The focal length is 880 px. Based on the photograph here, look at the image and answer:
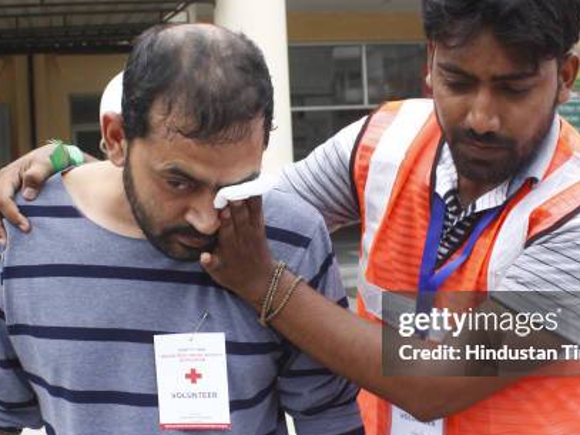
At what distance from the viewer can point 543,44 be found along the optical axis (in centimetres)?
141

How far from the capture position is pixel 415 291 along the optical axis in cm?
161

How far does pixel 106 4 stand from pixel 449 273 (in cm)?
665

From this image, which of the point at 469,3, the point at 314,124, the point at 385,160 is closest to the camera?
the point at 469,3

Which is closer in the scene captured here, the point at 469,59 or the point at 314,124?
the point at 469,59

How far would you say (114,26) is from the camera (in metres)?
8.89

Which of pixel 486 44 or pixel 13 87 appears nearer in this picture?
pixel 486 44

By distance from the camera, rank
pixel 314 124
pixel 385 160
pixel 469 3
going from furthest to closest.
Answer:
pixel 314 124
pixel 385 160
pixel 469 3

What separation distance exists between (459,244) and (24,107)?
1182 cm

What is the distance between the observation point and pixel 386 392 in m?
1.49

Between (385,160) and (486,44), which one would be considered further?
(385,160)

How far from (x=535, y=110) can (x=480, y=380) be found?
0.46 m

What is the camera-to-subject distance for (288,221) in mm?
1534

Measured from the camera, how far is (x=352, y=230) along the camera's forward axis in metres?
14.3

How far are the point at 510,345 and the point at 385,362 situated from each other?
0.21 m

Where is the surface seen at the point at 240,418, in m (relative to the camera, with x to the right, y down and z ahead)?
(-0.08, 0.33, 1.44)

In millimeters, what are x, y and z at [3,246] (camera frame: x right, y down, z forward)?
(-493, 49, 1527)

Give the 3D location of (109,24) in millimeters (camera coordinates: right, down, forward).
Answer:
(-1802, -1917, 8834)

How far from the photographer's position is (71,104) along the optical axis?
41.7 ft

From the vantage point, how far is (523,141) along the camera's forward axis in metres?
1.49

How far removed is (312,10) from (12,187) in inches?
418

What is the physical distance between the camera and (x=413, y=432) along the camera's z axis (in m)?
1.63

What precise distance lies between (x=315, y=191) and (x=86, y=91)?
11.3 meters
